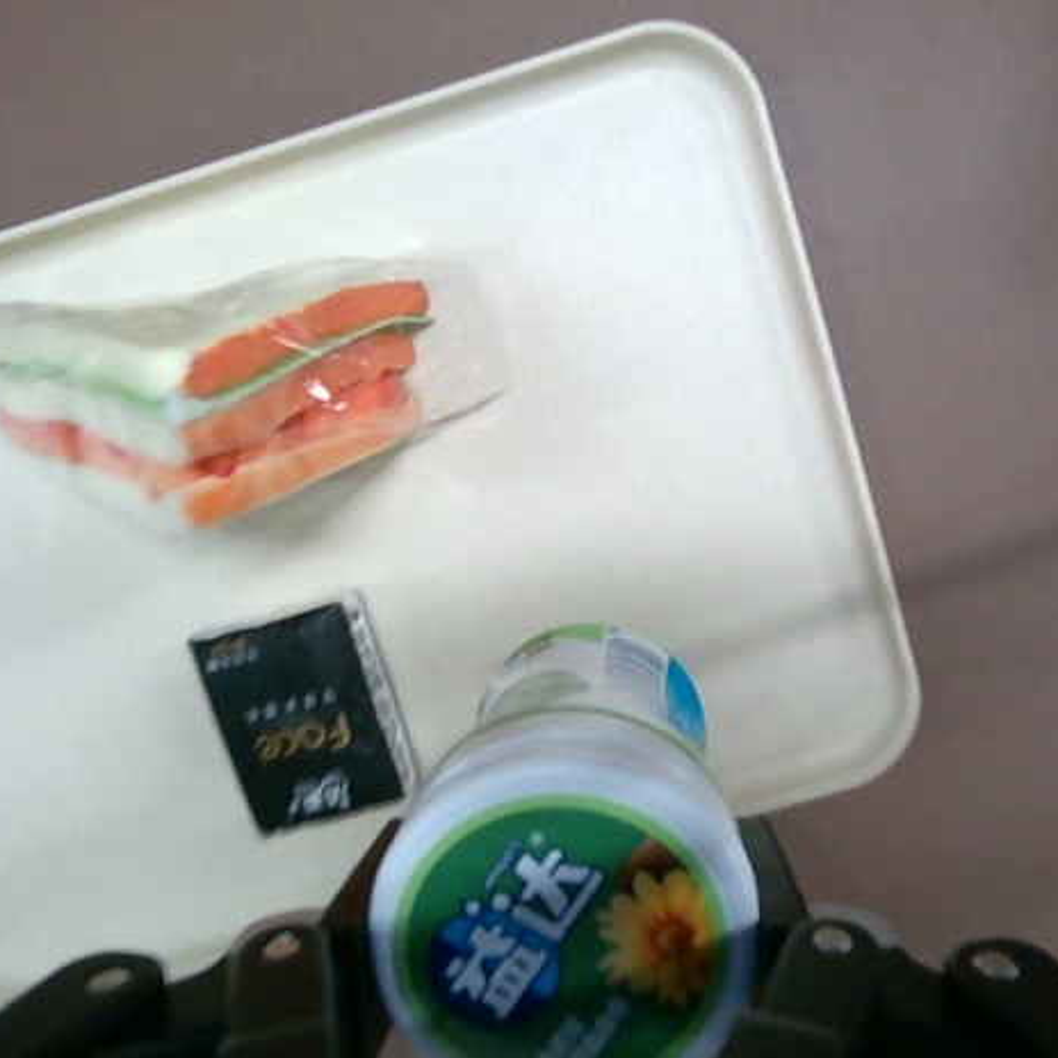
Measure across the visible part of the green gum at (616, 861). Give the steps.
Actual size ≈ 5.2 cm
Opposite edges: (381, 861), (751, 861)
Size in pixels = 751 - 381 = 370 px
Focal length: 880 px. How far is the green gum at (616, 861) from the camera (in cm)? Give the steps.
Distance from the camera = focal length × actual size / size in pixels = 880 × 5.2 / 370 = 12.4 cm
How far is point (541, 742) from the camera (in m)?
0.128
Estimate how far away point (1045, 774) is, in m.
0.330
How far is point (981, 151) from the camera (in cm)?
29.6
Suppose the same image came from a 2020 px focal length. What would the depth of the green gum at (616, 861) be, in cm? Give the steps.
Distance from the camera = focal length × actual size / size in pixels = 2020 × 5.2 / 370 = 28.4 cm
